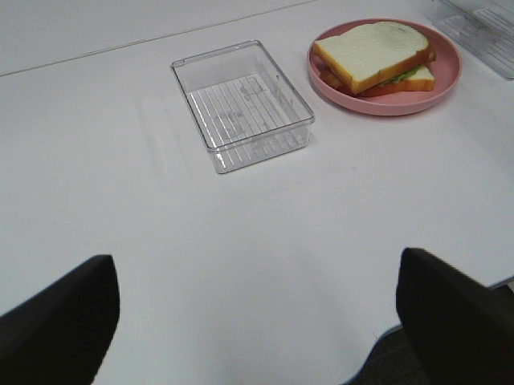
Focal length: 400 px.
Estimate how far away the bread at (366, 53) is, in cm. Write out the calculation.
Real size ~ 13.8 cm
Opposite edges: (330, 70), (417, 31)
Size in the image = sqrt((417 - 330)**2 + (70 - 31)**2) = 95 px
Distance = focal length * real size / size in the image = 400 * 13.8 / 95 = 58.1 cm
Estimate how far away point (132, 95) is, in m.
0.59
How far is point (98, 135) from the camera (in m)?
0.53
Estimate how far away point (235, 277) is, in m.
0.39
